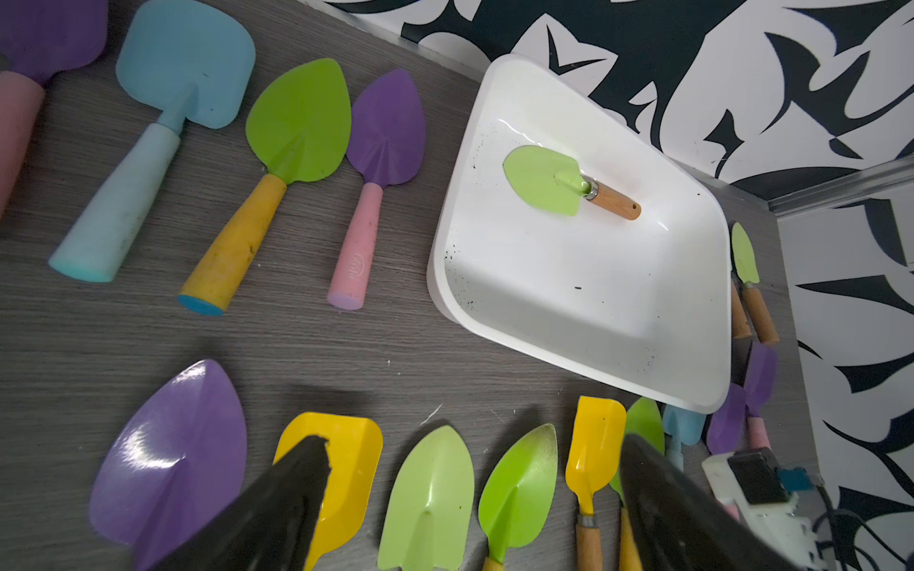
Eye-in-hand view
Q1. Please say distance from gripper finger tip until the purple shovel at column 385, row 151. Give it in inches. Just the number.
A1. 10.2

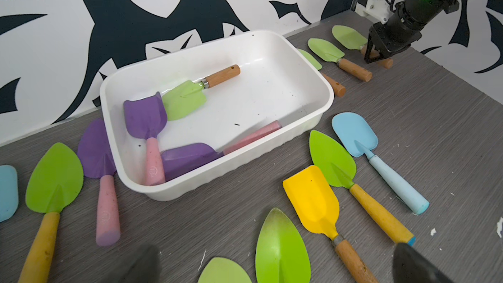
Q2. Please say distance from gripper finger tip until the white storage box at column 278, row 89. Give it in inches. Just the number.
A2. 17.2

